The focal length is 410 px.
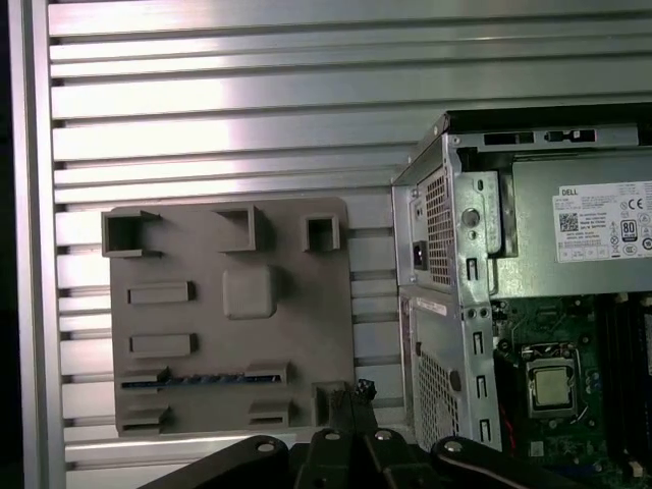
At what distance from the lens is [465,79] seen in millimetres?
384

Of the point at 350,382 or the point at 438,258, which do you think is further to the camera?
the point at 350,382

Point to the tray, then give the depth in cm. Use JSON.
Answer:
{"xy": [182, 265], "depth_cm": 36.7}

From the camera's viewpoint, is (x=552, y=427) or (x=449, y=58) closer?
(x=552, y=427)

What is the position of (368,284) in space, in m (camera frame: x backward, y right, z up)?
(-0.377, 0.041, -0.032)

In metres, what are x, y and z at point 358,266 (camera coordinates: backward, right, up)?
(-0.377, 0.031, -0.015)

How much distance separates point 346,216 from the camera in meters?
0.376

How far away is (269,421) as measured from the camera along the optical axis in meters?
0.346

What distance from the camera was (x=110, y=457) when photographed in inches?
14.46

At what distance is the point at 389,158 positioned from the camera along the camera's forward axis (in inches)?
14.96

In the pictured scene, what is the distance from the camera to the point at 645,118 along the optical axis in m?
0.214

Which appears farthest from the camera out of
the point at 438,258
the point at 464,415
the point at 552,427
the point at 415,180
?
the point at 552,427

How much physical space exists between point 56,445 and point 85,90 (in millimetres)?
333

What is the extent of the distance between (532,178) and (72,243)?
38.4cm

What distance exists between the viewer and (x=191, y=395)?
1.192 ft

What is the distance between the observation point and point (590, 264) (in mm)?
222

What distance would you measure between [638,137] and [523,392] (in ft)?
0.772

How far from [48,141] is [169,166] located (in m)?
0.117
